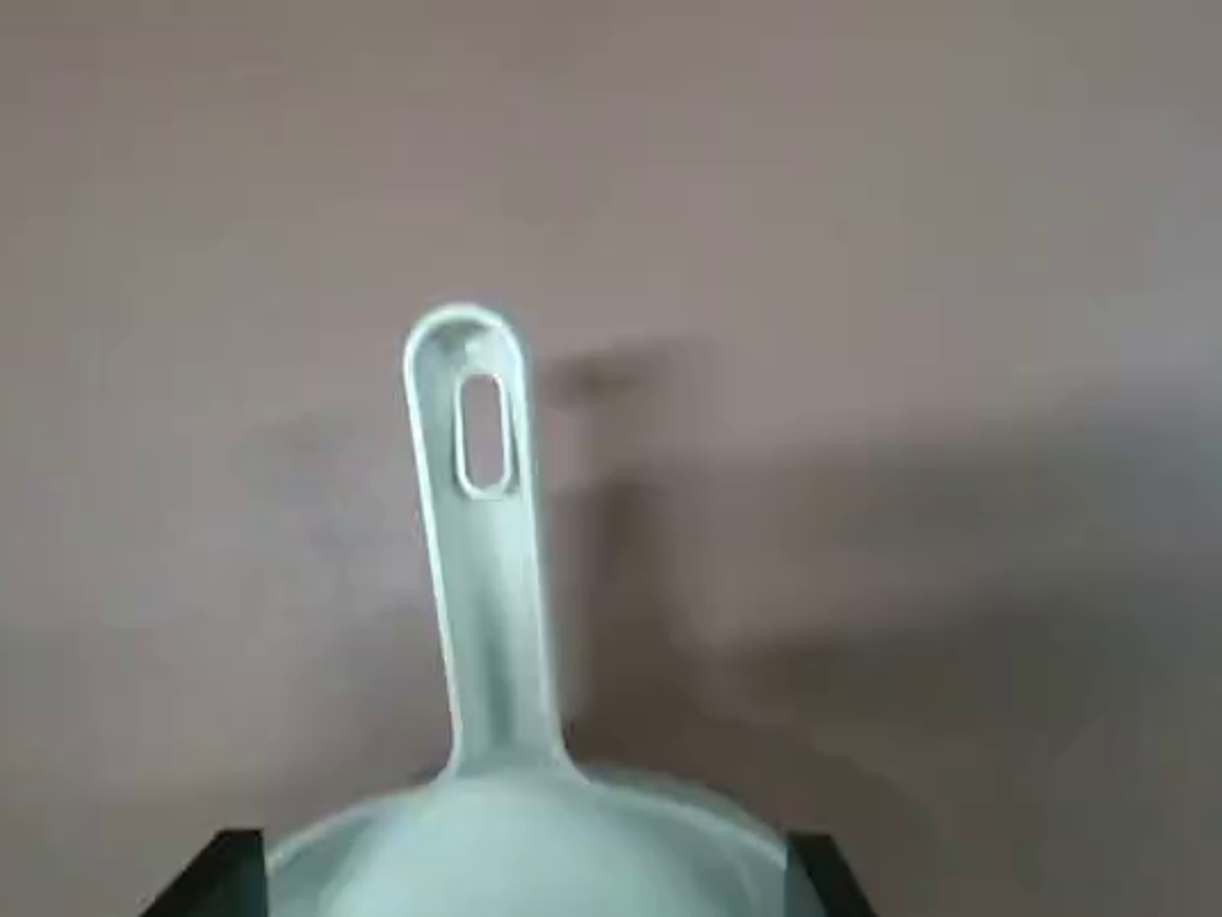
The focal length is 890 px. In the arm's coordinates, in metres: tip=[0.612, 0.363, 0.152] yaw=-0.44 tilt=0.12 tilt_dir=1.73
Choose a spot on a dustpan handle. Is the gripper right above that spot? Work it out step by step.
Dustpan handle: at (486, 557)
Going straight down, the gripper lands at: (591, 695)
Error right in the image ≈ -0.024 m
Error up in the image ≈ 0.049 m
Image right, in the arm's axes = (cos(yaw), sin(yaw)) = (cos(-0.44), sin(-0.44)) = (0.905, -0.426)
Image up, in the arm's axes = (-sin(yaw), cos(yaw)) = (0.426, 0.905)
Move = error right × image right + error up × image up = -0.024 × (0.905, -0.426) + 0.049 × (0.426, 0.905) = (-0.001, 0.055) m
New position = tip + move = (0.612, 0.363) + (-0.001, 0.055) = (0.611, 0.418) m
Length of the move = √((-0.001)² + 0.055²) = 0.055 m
Lined up (within 0.02 m)? 0.055 ≥ 0.02, so no
